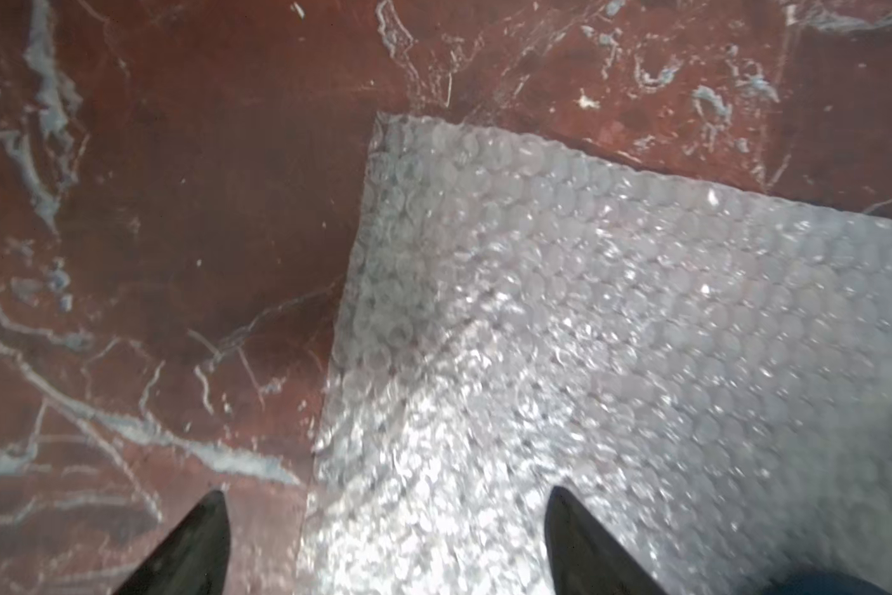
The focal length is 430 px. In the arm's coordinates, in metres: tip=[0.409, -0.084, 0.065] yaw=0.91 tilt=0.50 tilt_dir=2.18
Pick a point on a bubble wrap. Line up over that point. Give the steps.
Bubble wrap: pixel (714, 354)
Spot straight below the gripper: (361, 427)
Gap right in the picture ≈ 0.131 m
Gap up in the picture ≈ 0.019 m
Picture right, in the arm's axes = (cos(yaw), sin(yaw)) = (cos(0.91), sin(0.91)) = (0.614, 0.790)
Picture up, in the arm's axes = (-sin(yaw), cos(yaw)) = (-0.790, 0.614)
Move = gap right × picture right + gap up × picture up = 0.131 × (0.614, 0.790) + 0.019 × (-0.790, 0.614) = (0.065, 0.115) m
New position = tip + move = (0.409, -0.084) + (0.065, 0.115) = (0.474, 0.031) m
Distance to move = √(0.065² + 0.115²) = 0.132 m
Already lined up (within 0.02 m)? 0.132 ≥ 0.02, so no
